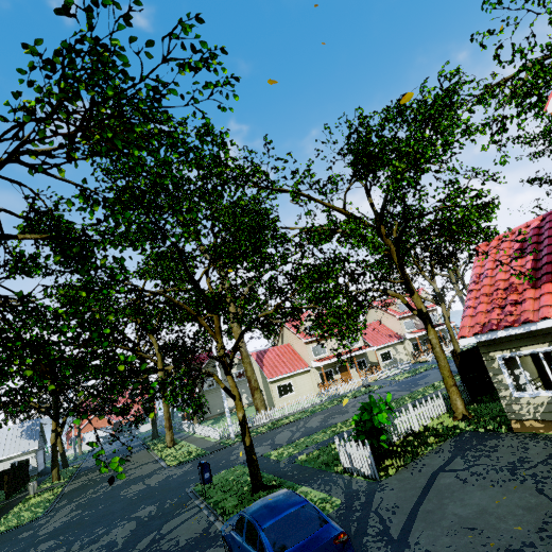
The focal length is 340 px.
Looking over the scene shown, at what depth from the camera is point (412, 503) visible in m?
8.73

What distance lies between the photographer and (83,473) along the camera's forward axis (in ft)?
111

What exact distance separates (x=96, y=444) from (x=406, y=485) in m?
8.88

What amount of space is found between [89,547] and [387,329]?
41164 millimetres

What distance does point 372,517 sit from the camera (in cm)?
868

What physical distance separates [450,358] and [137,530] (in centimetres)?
3552

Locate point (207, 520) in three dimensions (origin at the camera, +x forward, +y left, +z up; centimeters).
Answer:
(1228, 237, -863)

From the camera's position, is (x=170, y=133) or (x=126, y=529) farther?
(x=126, y=529)

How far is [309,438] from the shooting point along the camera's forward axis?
64.7 feet

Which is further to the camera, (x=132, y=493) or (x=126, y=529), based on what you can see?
(x=132, y=493)

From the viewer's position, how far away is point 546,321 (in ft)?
30.9

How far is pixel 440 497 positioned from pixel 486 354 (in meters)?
5.26

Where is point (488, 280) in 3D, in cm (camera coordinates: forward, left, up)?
(1233, -796, -18)

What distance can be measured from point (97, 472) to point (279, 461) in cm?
2359

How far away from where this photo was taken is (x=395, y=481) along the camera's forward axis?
1032 cm

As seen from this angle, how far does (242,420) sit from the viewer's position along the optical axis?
13983mm

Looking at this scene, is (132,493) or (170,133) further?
(132,493)

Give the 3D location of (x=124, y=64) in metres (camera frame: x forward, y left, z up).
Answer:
(5.09, 2.23, 3.15)

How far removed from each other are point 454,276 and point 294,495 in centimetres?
7488

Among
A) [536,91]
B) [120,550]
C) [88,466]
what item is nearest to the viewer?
[120,550]

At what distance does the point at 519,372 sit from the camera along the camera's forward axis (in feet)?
36.7

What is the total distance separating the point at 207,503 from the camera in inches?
545

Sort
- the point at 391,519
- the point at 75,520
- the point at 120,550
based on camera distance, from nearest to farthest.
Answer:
the point at 391,519, the point at 120,550, the point at 75,520
